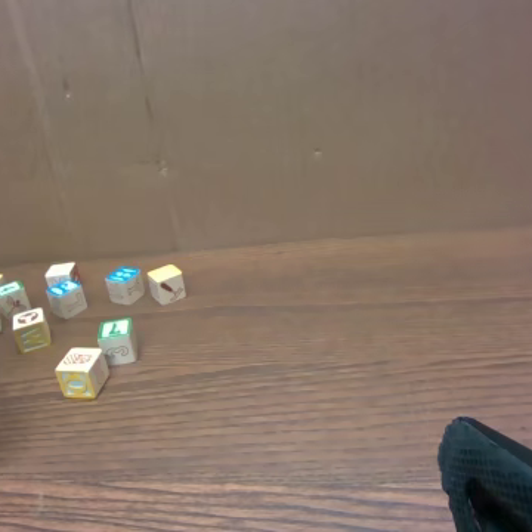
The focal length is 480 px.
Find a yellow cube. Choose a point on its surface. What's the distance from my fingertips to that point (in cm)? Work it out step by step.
Where the fingertips would meet: at (210, 440), depth ≈ 9.5 cm
Yellow cube: at (83, 371), depth ≈ 38.9 cm
Forward = object depth - fingertip depth = 38.9 - 9.5 = 29.4 cm
Right of the fingertips ≈ -10.4 cm
Down from the fingertips ≈ 5.3 cm
Total distance = sqrt(forward^2 + right^2 + down^2) = sqrt(29.4^2 + (-10.4)^2 + 5.3^2) = 31.6 cm
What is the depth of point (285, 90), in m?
0.550
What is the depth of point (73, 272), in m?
0.580
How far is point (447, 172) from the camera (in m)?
0.565
